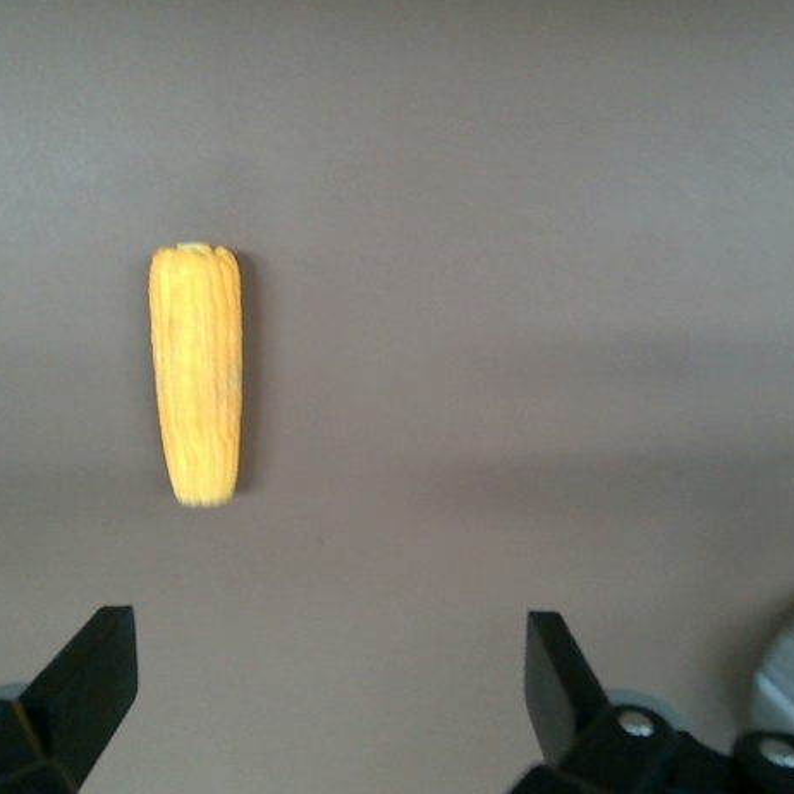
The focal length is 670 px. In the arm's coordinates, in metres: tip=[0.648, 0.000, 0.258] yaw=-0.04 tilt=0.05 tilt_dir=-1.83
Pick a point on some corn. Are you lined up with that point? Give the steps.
Corn: at (195, 277)
Going straight down, the gripper lands at: (364, 407)
Error right in the image ≈ -0.091 m
Error up in the image ≈ 0.084 m
Image right, in the arm's axes = (cos(yaw), sin(yaw)) = (cos(-0.04), sin(-0.04)) = (0.999, -0.040)
Image up, in the arm's axes = (-sin(yaw), cos(yaw)) = (0.040, 0.999)
Move = error right × image right + error up × image up = -0.091 × (0.999, -0.040) + 0.084 × (0.040, 0.999) = (-0.088, 0.088) m
Target = tip + move = (0.648, 0.000) + (-0.088, 0.088) = (0.560, 0.088) m
Distance to move = √((-0.088)² + 0.088²) = 0.124 m
Lined up (within 0.02 m)? 0.124 ≥ 0.02, so no
